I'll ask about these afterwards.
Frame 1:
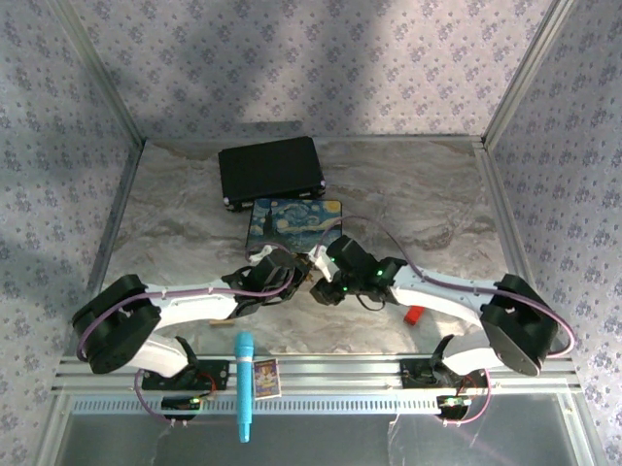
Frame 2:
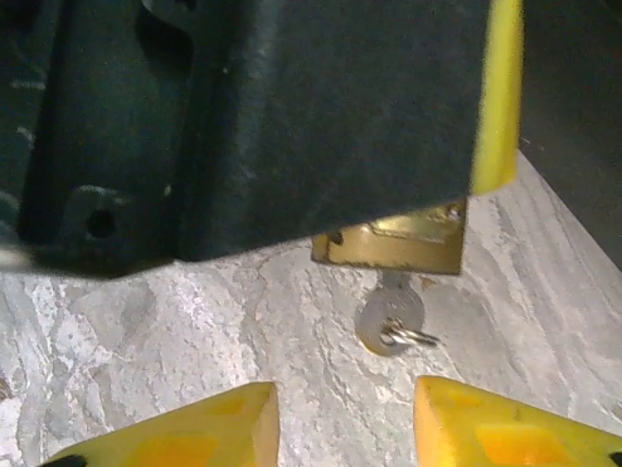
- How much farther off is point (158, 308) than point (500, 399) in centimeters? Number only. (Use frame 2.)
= 10.9
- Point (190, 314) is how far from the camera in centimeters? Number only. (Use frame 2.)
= 18.4
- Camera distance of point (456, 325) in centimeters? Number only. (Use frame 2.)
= 15.8
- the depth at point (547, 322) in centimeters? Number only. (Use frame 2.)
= 15.1
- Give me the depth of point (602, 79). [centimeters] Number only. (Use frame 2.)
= 8.8
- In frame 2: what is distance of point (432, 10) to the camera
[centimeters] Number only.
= 5.8
